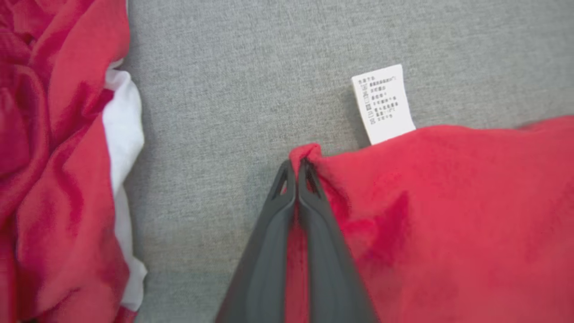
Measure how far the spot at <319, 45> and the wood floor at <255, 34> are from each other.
Wood floor not visible.
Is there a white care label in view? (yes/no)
Yes.
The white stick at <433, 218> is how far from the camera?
Not found.
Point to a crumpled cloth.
<58, 157>
